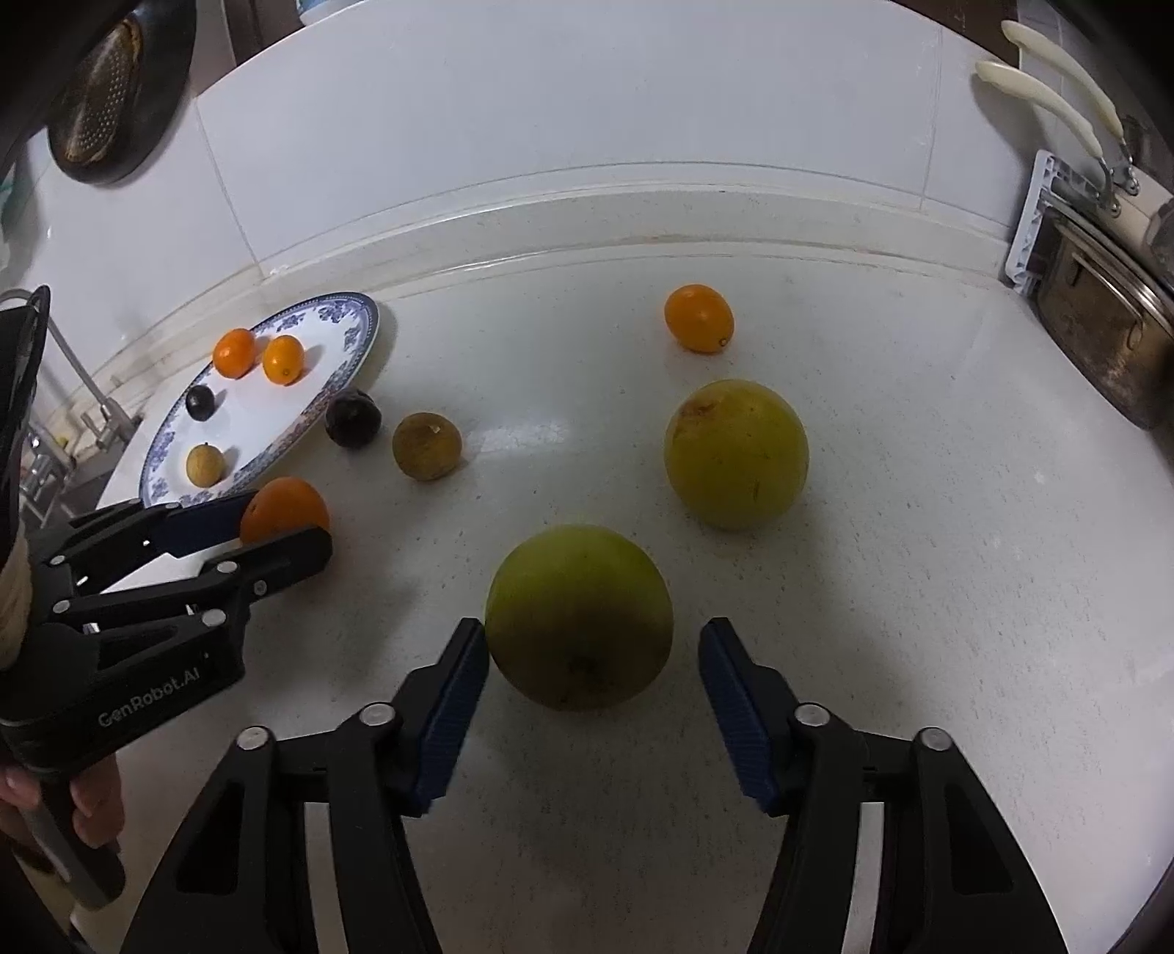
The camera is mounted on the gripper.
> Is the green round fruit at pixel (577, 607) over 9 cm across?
Nope
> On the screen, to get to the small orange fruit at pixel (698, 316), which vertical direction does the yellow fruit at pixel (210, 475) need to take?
Up
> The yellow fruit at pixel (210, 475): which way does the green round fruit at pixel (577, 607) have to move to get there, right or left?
Left
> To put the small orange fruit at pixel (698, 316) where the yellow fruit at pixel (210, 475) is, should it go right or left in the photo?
Left
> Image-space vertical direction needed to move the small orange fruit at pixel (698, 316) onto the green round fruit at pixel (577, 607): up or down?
Down
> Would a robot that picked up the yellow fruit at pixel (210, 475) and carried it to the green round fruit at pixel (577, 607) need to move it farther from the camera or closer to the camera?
Closer
